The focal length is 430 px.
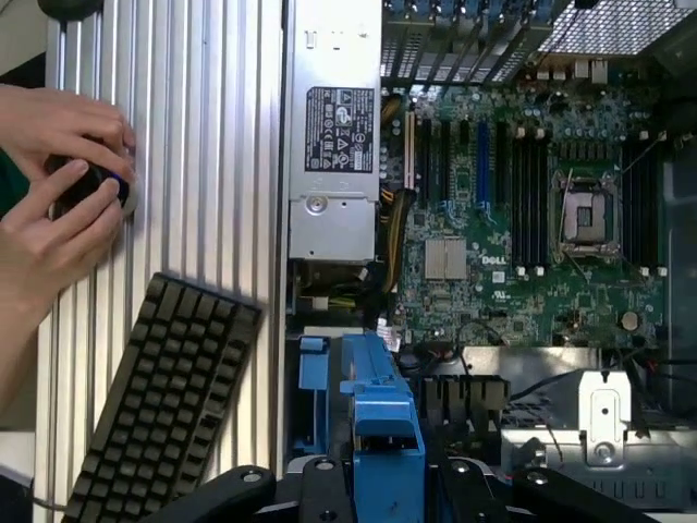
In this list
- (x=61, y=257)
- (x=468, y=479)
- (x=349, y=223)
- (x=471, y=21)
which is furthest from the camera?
(x=61, y=257)

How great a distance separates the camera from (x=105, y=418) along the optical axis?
43.4 centimetres

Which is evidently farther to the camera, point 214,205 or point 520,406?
point 214,205

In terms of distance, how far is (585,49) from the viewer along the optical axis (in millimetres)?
424

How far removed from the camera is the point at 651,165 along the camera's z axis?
18.52 inches

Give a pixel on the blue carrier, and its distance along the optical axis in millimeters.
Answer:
(379, 420), 123 millimeters

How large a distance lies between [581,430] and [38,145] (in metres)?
0.583

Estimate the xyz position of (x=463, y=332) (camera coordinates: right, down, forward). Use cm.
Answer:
(12.4, 7.1, 46.0)

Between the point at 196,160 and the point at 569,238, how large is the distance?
16.53 inches

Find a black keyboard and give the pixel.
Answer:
[163, 392]

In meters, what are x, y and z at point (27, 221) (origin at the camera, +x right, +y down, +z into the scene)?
(-0.300, -0.042, 0.397)

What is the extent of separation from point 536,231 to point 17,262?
0.523 meters

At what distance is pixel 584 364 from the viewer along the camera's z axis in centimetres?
47.0

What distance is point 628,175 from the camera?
0.470 m

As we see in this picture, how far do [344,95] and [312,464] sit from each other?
10.73 inches

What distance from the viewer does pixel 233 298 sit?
1.556 ft

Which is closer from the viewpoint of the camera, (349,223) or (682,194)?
(349,223)

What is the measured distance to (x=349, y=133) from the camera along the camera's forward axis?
317mm

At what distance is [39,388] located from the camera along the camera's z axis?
0.468m
